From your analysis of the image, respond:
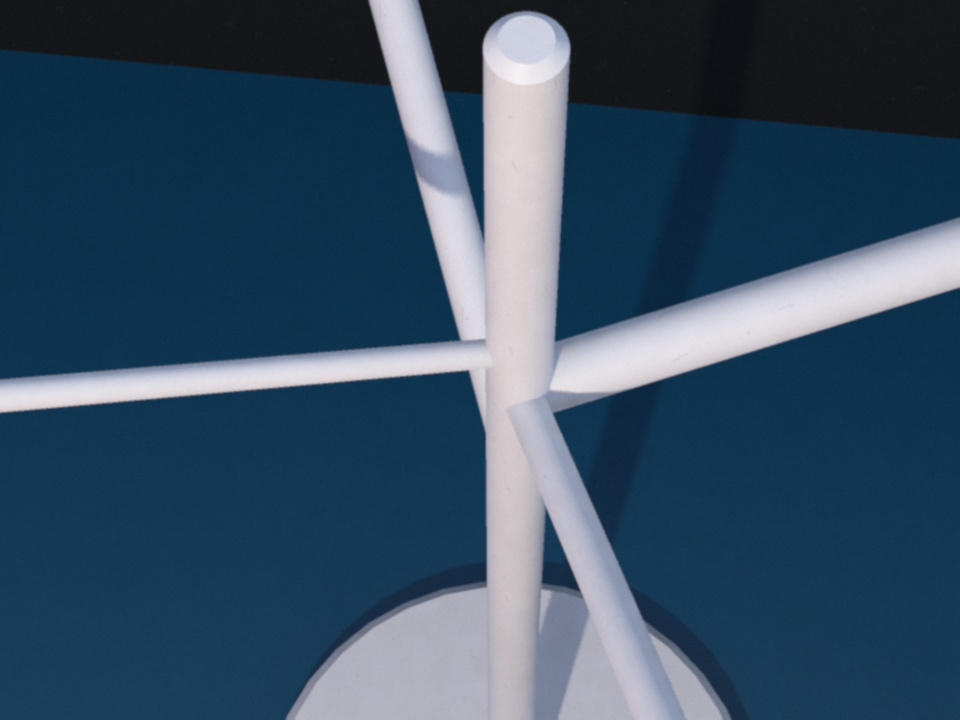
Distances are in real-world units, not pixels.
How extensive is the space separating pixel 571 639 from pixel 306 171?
195mm

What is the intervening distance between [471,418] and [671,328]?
346mm

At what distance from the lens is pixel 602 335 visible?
0.421 metres

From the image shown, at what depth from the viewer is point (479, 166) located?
31.63 inches

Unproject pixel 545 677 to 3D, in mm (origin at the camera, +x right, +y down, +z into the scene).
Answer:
(20, 96, 710)

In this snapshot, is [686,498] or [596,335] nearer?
[596,335]

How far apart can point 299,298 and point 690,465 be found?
0.142 meters

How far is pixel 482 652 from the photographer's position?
2.340ft

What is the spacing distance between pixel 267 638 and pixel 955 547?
21.9 centimetres

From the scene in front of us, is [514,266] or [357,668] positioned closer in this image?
[514,266]

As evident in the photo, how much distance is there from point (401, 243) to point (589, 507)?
405mm

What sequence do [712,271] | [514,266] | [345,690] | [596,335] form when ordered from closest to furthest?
[514,266] < [596,335] < [345,690] < [712,271]

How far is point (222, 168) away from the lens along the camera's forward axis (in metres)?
0.804

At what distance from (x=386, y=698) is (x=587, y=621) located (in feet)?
0.216

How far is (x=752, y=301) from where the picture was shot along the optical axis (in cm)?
41.9

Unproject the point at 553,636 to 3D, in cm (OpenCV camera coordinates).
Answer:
(2.3, 8.5, 71.5)

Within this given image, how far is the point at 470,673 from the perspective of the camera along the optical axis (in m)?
0.710

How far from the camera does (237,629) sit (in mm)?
731

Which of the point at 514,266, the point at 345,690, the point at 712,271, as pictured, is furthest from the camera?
the point at 712,271

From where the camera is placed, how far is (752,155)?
805 mm

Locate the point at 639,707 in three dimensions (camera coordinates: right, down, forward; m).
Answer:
(0.024, 0.053, 0.358)

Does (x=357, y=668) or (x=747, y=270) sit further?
(x=747, y=270)

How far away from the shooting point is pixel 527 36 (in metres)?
0.321
